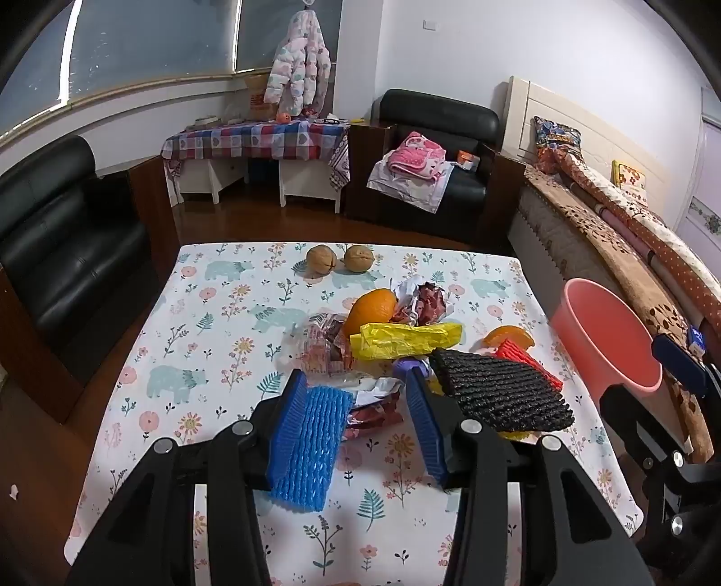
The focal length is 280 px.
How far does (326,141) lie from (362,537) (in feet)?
4.959

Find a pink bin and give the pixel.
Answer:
(606, 341)

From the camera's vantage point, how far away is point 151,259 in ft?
2.754

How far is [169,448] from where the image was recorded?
0.201 ft

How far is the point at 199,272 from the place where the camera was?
323mm

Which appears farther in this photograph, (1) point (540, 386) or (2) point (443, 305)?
(2) point (443, 305)

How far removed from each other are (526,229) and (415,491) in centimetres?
132.2

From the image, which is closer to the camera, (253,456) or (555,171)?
(253,456)

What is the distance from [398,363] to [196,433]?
0.180m

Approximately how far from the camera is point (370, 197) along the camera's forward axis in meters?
1.392

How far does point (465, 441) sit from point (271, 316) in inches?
9.72

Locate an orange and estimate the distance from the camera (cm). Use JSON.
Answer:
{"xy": [372, 309], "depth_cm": 24.7}

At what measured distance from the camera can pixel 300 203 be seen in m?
1.667

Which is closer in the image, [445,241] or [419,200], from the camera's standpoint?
[419,200]

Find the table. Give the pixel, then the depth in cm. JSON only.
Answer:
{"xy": [216, 325], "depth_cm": 26.6}

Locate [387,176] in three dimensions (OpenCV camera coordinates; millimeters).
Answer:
(142, -626, 1249)

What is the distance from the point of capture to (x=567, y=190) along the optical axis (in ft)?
3.297

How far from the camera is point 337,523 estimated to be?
14.6 centimetres

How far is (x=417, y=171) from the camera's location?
1.186 meters

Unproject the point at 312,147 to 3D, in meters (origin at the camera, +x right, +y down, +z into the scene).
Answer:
(-0.243, -0.833, 1.286)
